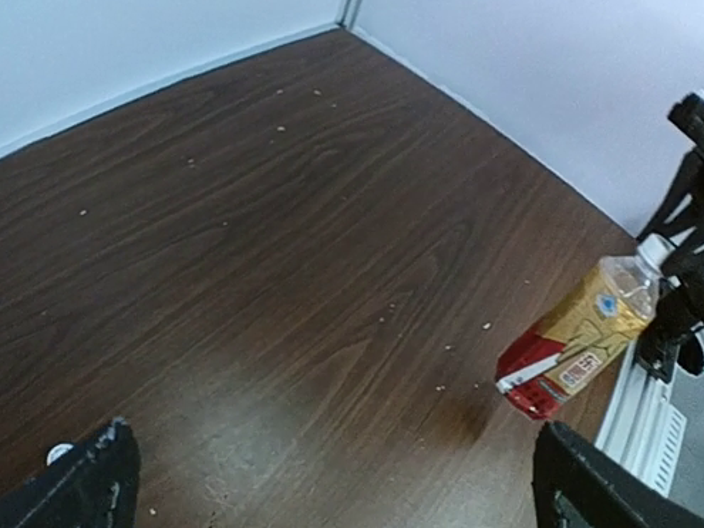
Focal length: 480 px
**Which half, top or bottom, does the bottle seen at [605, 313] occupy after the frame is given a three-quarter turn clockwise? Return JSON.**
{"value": "top"}

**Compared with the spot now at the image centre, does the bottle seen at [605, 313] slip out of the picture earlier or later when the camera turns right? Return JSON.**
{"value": "later"}

